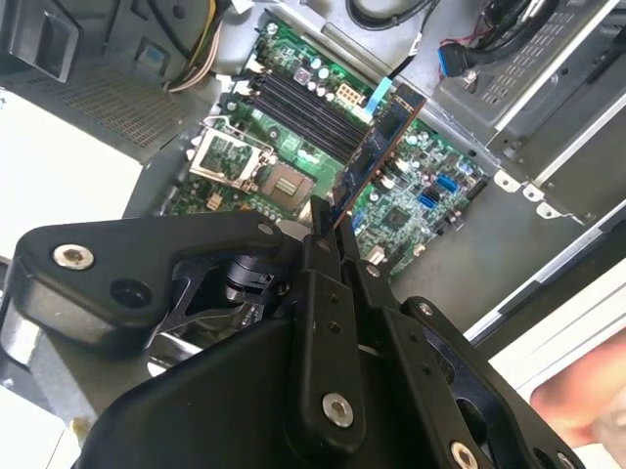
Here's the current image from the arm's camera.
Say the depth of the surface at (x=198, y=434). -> About 56mm.
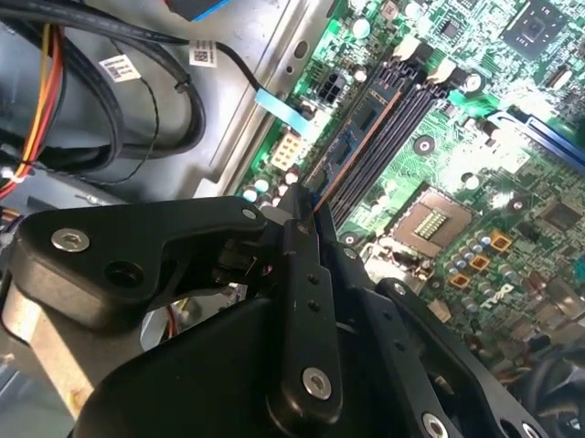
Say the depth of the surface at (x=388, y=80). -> About 181mm.
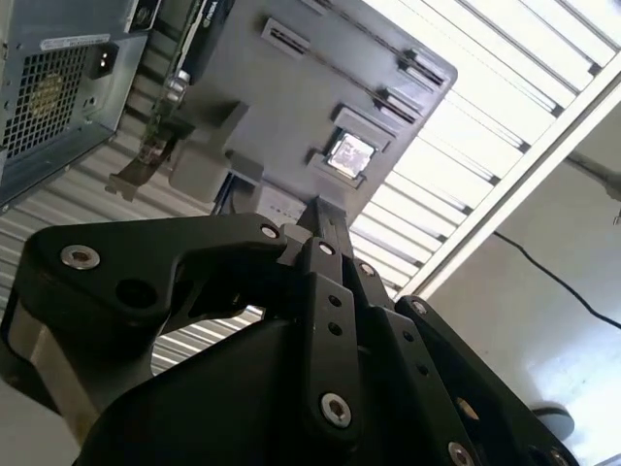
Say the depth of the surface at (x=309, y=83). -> About 323mm.
